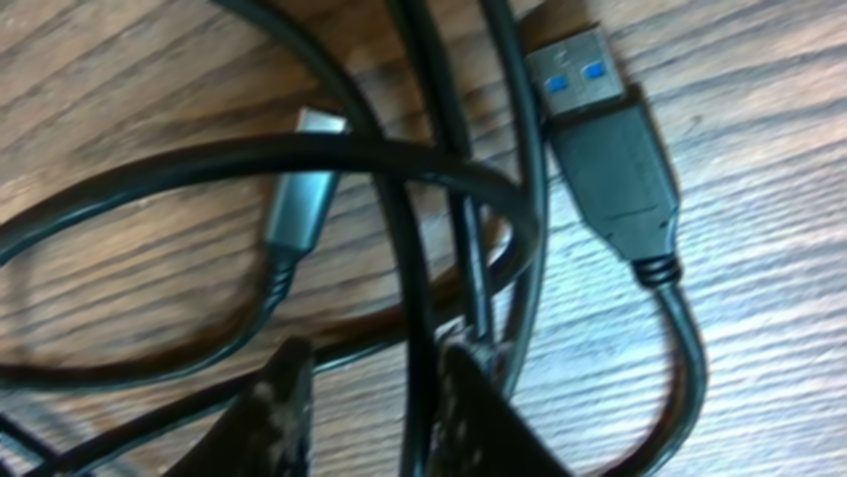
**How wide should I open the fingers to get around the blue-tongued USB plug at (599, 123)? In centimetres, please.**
1.7 centimeters

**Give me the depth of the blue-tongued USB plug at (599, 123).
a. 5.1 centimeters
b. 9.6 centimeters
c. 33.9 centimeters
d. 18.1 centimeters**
b

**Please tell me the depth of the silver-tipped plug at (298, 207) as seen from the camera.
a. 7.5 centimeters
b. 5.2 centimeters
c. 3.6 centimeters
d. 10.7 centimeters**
d

